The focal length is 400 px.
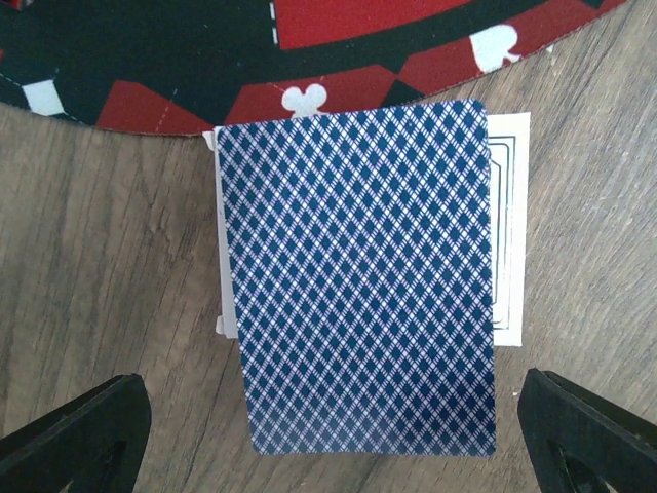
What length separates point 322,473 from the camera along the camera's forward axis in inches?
5.78

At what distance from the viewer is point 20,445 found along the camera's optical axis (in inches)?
2.46

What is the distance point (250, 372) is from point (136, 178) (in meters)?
0.085

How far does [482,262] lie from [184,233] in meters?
0.101

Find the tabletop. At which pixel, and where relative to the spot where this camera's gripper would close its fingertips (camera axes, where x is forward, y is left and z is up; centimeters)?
(104, 258), offset (5.3, 8.5, 3.2)

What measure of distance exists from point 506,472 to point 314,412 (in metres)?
0.082

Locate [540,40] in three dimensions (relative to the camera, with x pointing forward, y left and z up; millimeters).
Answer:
(117, -61, 62)

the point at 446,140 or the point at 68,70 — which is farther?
the point at 68,70

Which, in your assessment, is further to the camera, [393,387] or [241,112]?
[241,112]

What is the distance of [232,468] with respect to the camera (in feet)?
0.499

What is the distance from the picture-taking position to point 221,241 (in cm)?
12.2

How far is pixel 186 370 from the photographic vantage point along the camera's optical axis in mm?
149

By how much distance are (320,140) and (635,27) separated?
0.333 ft

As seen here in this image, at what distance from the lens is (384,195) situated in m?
0.093

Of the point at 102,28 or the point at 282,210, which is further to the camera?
the point at 102,28

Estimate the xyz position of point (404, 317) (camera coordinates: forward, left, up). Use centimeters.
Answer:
(9.6, -1.7, -1.6)

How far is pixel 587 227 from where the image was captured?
125mm

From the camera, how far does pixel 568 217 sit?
12.5cm
